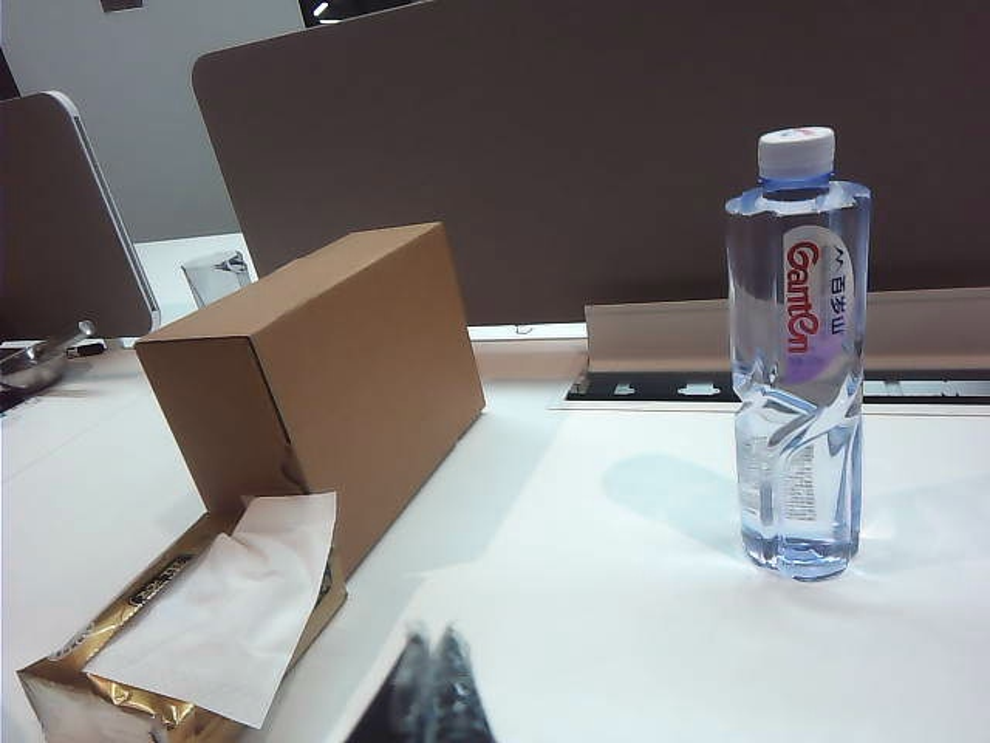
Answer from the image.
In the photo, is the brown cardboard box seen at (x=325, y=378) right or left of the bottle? left
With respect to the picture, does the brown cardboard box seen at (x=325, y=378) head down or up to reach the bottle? up
